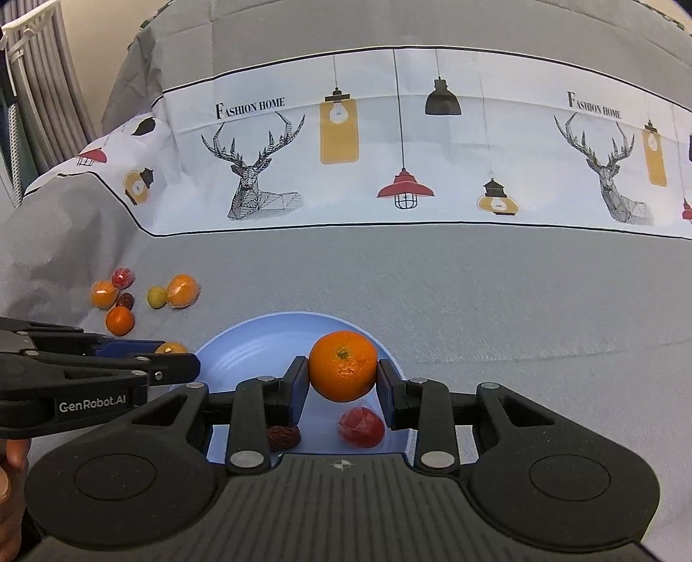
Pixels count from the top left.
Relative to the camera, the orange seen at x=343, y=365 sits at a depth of 13.6 cm.
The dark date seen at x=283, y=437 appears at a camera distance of 21.6 cm.
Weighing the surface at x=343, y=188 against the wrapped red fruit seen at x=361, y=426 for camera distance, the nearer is the wrapped red fruit seen at x=361, y=426.
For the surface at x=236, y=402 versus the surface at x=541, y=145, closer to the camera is the surface at x=236, y=402.
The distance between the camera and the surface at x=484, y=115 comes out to 42.3 cm.
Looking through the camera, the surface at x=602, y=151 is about 39.0 cm away.
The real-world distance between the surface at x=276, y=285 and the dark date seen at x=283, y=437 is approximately 18.8 cm.
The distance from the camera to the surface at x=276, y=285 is 36.3 cm.
